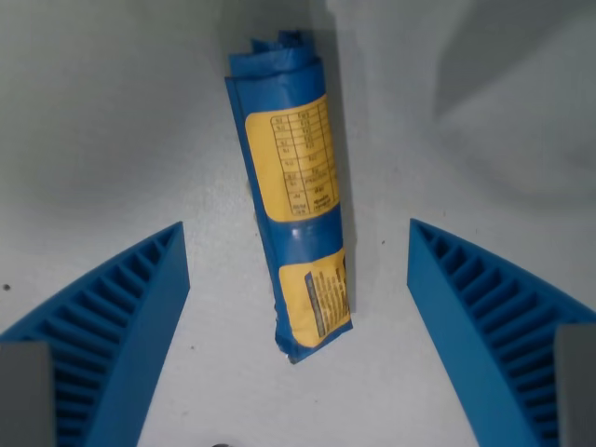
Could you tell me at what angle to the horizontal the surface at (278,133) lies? 17°
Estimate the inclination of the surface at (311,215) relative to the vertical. 80°
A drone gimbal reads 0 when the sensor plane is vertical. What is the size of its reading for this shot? 64°
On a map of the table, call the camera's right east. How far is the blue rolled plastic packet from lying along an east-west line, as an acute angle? 82°
